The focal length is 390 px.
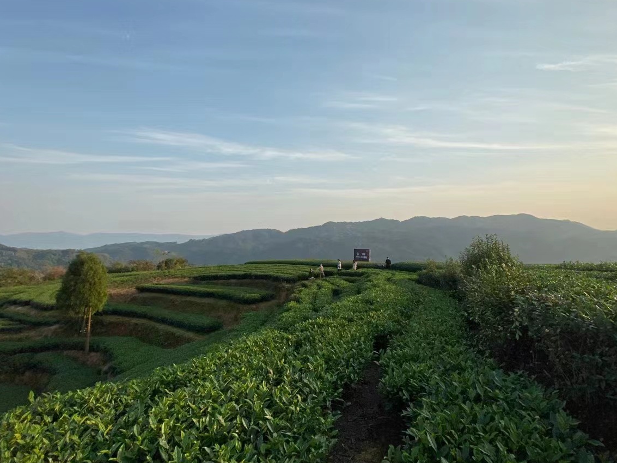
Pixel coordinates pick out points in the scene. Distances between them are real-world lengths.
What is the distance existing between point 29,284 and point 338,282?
140 feet

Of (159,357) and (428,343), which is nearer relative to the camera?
(428,343)

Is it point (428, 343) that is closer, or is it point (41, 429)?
point (41, 429)

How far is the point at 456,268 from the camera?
75.4 ft

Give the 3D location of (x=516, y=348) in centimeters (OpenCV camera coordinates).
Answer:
(424, 239, 785)

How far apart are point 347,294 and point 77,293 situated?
16.3m

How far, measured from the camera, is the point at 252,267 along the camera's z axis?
1545 inches

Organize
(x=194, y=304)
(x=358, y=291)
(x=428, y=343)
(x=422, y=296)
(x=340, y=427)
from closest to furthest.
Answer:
(x=340, y=427) → (x=428, y=343) → (x=422, y=296) → (x=358, y=291) → (x=194, y=304)

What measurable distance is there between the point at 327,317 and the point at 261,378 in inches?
217

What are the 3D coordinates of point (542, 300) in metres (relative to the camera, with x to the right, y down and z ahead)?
(4.22, 1.25, 6.86)

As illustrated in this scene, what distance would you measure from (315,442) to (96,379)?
20603 millimetres

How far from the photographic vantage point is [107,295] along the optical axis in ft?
86.5

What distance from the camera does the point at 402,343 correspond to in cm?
870

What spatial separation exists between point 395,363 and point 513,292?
3069 millimetres

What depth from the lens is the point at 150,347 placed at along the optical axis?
23.7m

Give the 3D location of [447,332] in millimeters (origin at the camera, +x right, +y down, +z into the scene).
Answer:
(3365, 2430, 9362)

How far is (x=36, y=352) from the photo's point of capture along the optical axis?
2526cm

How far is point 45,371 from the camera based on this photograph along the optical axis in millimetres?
23223

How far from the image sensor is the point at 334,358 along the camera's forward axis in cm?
775

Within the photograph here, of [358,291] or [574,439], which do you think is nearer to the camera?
[574,439]

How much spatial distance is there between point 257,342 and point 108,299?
27112 millimetres

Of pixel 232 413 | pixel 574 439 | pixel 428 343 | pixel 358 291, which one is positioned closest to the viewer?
pixel 574 439

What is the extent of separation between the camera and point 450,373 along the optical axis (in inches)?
247
